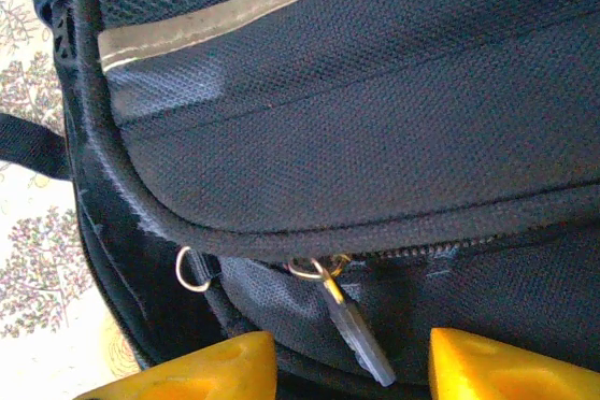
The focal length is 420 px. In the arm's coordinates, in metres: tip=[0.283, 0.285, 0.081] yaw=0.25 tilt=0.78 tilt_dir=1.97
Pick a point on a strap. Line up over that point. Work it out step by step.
Strap: at (29, 145)
Spot straight below the gripper: (352, 351)
Offset right in the image ≈ -0.166 m
Offset up in the image ≈ 0.094 m
Image right, in the arm's axes = (cos(yaw), sin(yaw)) = (cos(0.25), sin(0.25)) = (0.969, 0.247)
Image up, in the arm's axes = (-sin(yaw), cos(yaw)) = (-0.247, 0.969)
Move = offset right · image right + offset up · image up = -0.166 · (0.969, 0.247) + 0.094 · (-0.247, 0.969) = (-0.184, 0.050) m
New position = tip + move = (0.283, 0.285) + (-0.184, 0.050) = (0.099, 0.335) m
Length of the move = √((-0.184)² + 0.050²) = 0.191 m
Lined up already (within 0.02 m)? 0.191 ≥ 0.02, so no
